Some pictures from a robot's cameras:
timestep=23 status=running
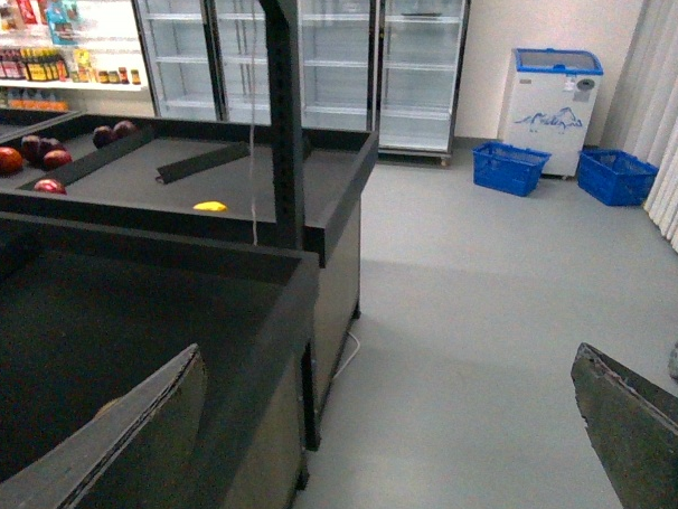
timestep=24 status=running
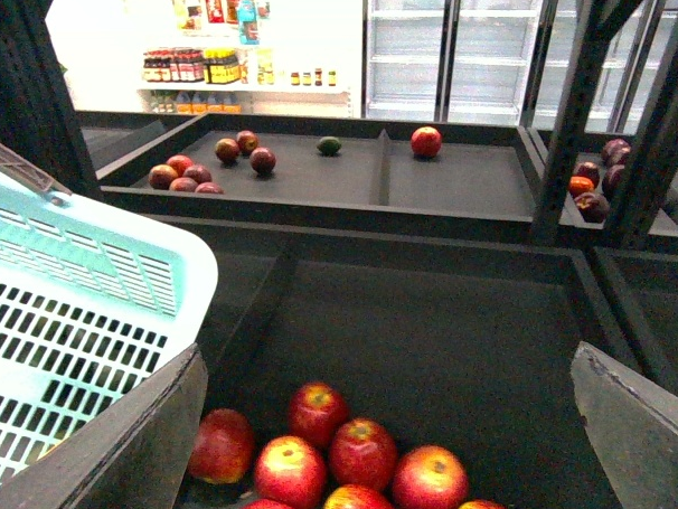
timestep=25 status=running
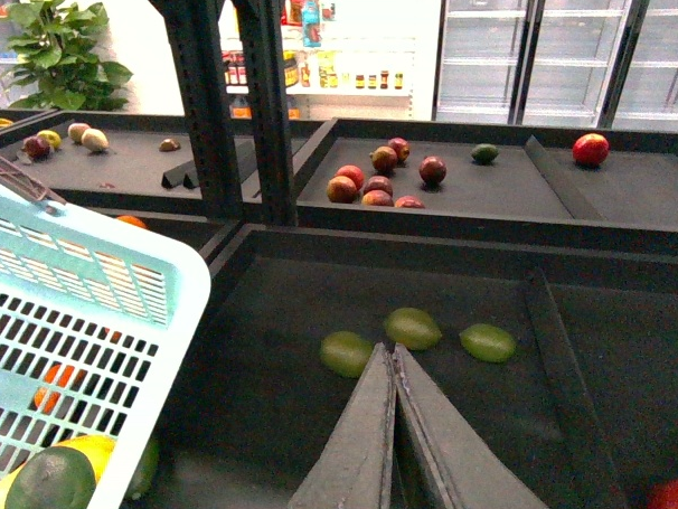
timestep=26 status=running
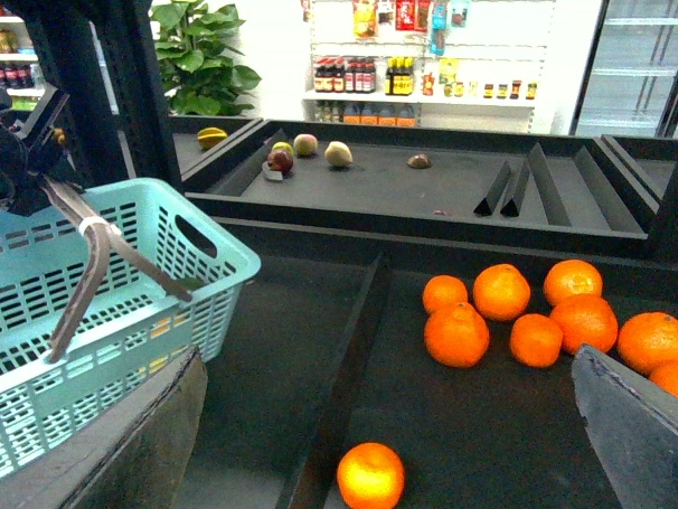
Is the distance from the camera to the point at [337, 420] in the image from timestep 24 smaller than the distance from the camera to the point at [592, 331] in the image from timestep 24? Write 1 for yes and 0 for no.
1
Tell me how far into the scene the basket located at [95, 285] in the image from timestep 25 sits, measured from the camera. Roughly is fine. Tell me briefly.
Close to 395 mm.
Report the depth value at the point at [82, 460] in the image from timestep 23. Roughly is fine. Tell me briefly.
About 65 mm from the camera.
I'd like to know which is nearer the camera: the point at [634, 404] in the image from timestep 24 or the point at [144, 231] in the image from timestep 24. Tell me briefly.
the point at [634, 404] in the image from timestep 24
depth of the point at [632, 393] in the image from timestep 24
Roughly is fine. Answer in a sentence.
Its depth is about 80 mm.
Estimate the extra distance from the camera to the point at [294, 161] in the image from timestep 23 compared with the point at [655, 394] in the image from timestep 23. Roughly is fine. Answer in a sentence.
Depth difference is 730 mm.
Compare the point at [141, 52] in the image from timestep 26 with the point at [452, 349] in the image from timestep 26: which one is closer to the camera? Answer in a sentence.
The nearer one is the point at [452, 349] in the image from timestep 26.
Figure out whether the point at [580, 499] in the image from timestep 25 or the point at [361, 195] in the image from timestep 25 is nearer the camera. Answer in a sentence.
The closer one is the point at [580, 499] in the image from timestep 25.
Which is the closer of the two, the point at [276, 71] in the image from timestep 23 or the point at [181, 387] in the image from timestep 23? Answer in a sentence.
The point at [181, 387] in the image from timestep 23 is closer to the camera.
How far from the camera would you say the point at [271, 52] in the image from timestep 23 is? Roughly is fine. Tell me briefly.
726 mm, roughly.
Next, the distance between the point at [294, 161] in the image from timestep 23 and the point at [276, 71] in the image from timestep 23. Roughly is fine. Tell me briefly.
approx 155 mm
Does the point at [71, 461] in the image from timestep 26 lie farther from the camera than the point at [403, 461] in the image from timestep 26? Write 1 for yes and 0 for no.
0
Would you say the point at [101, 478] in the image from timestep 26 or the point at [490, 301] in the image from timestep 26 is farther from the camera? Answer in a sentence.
It's the point at [490, 301] in the image from timestep 26.
